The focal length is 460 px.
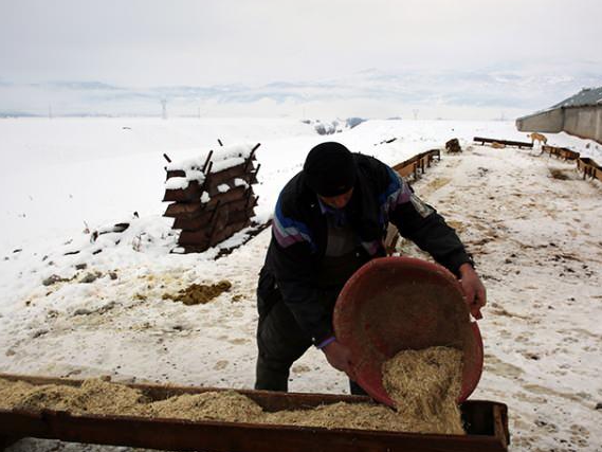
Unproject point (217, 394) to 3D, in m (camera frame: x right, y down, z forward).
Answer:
(-0.55, 1.11, 3.05)

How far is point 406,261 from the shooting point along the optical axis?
2.55 meters

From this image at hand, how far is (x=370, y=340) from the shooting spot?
107 inches

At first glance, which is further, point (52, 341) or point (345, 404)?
point (52, 341)

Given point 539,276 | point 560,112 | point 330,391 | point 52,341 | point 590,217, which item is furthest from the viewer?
point 560,112

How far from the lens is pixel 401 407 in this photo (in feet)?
8.33

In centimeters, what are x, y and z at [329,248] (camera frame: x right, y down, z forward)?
(18, 14, 281)

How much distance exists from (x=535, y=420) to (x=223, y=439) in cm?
226

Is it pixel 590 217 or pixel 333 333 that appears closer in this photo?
pixel 333 333

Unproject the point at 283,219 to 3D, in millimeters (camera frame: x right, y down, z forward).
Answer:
(-100, -35, 2632)

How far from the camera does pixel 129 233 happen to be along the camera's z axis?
8.63 metres

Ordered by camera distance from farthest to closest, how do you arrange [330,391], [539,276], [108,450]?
[539,276]
[330,391]
[108,450]

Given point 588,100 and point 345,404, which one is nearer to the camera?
point 345,404

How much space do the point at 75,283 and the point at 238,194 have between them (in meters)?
3.62

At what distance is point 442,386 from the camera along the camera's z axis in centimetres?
248

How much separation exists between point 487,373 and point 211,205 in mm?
5796

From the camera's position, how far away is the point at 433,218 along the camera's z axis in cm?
288

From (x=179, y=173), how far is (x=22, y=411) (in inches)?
221

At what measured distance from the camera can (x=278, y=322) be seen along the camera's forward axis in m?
3.11

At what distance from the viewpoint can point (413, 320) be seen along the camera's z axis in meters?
2.70

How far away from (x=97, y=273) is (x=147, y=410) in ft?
14.6

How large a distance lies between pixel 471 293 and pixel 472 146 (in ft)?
85.7

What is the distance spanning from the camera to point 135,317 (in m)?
5.57
